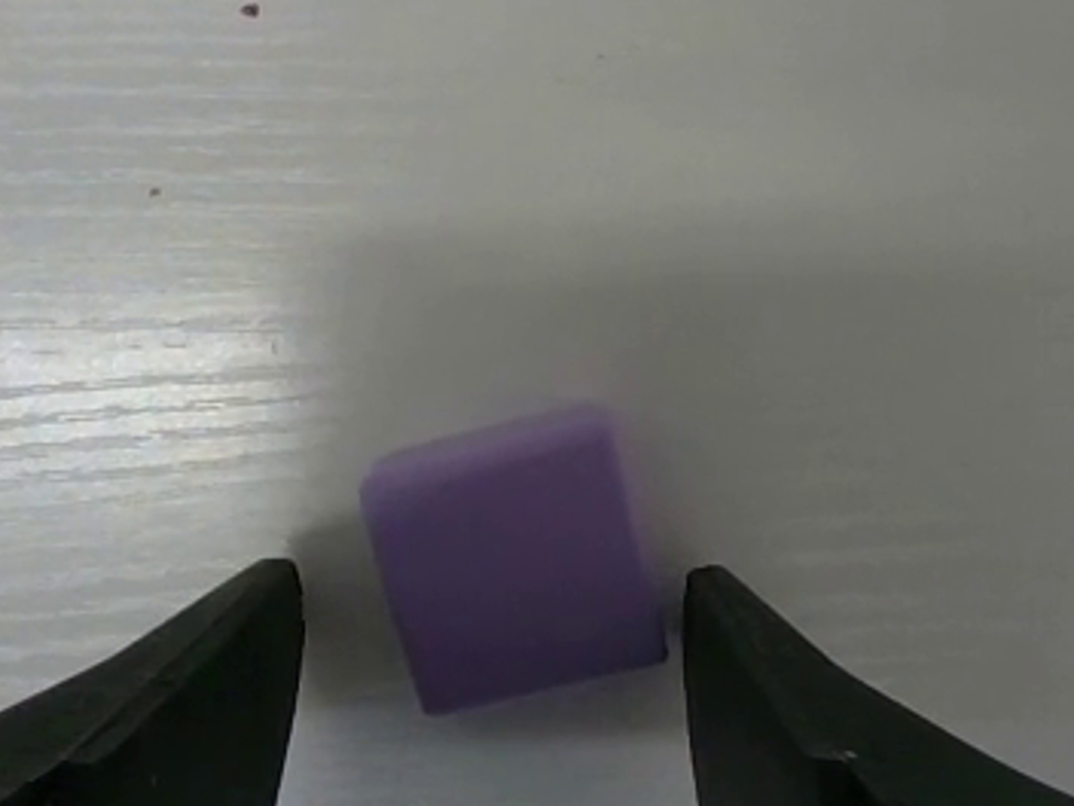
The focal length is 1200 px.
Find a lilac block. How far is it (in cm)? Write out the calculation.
Pixel: (501, 523)
Endpoints: (480, 430), (544, 688)
Size in the image = √((544 − 480)² + (688 − 430)²) = 266 px
Physical size ≈ 3.2 cm
Distance from the camera = focal length × physical size / size in the image = 1200 × 3.2 / 266 = 14.4 cm
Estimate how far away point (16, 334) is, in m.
0.145
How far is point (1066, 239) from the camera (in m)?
0.142
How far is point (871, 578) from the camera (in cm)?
14.9
